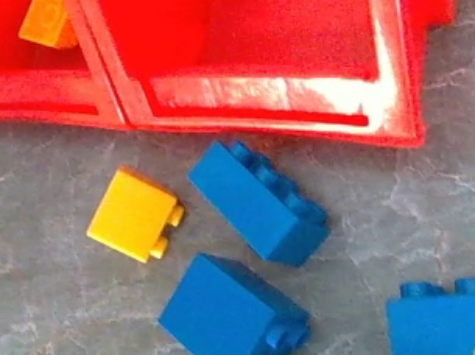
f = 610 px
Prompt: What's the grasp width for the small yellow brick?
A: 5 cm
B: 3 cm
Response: B

